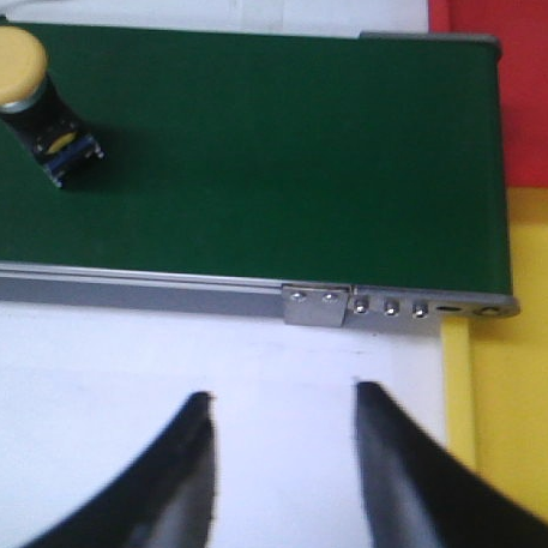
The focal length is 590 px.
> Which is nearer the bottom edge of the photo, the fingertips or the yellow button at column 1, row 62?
the fingertips
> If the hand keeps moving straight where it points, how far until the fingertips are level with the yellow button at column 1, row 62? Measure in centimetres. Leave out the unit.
15.1
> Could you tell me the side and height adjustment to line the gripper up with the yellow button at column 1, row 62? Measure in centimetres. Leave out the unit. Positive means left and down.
(+11.1, -6.6)
